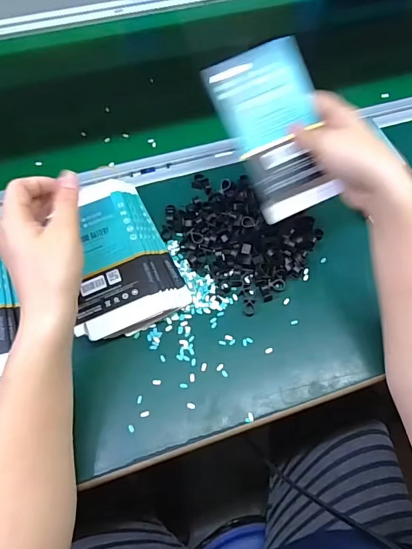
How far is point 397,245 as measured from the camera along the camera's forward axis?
323mm

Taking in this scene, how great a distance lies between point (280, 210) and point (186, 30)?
389 millimetres

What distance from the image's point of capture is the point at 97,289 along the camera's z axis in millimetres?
407

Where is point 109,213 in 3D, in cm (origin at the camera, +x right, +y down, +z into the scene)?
(-10.1, -6.5, 44.4)

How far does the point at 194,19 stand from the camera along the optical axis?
0.607 m

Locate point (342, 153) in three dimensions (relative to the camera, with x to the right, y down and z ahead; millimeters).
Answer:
(116, -102, 329)

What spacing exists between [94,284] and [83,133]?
0.229 meters

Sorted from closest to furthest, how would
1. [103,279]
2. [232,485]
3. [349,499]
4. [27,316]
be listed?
[27,316]
[103,279]
[349,499]
[232,485]

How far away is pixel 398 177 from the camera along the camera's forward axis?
30.7cm

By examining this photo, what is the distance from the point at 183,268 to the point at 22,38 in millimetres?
495

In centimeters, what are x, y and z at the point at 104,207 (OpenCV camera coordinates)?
(-10.7, -7.2, 44.8)

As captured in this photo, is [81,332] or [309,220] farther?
[309,220]

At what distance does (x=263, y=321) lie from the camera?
1.320 ft

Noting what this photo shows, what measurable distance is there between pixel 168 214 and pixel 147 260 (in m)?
0.068

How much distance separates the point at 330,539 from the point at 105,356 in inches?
9.89

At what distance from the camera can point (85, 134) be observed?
53.1 cm

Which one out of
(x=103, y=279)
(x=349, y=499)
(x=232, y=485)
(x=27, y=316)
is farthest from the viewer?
(x=232, y=485)

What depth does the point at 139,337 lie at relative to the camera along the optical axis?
1.328ft

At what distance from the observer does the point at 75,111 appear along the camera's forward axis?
0.554 meters

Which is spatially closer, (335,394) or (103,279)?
(335,394)

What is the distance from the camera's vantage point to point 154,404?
373 mm

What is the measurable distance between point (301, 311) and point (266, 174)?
0.141 meters
